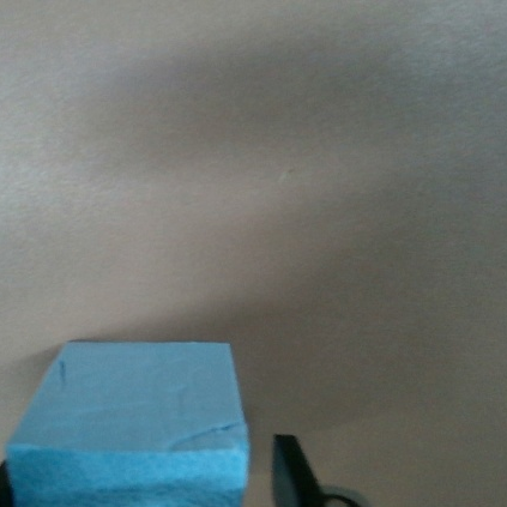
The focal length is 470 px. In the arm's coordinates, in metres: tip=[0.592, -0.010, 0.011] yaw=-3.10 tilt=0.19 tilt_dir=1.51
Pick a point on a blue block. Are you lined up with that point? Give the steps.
Blue block: at (127, 452)
Going straight down, the gripper lands at: (164, 447)
Offset right in the image ≈ -0.002 m
Offset up in the image ≈ 0.039 m
Image right, in the arm's axes = (cos(yaw), sin(yaw)) = (cos(-3.10), sin(-3.10)) = (-0.999, -0.042)
Image up, in the arm's axes = (-sin(yaw), cos(yaw)) = (0.042, -0.999)
Move = offset right × image right + offset up × image up = -0.002 × (-0.999, -0.042) + 0.039 × (0.042, -0.999) = (0.004, -0.039) m
Goal = tip + move = (0.592, -0.010) + (0.004, -0.039) = (0.596, -0.049) m
Distance to move = √(0.004² + (-0.039)²) = 0.039 m
Lined up (within 0.02 m)? 0.039 ≥ 0.02, so no
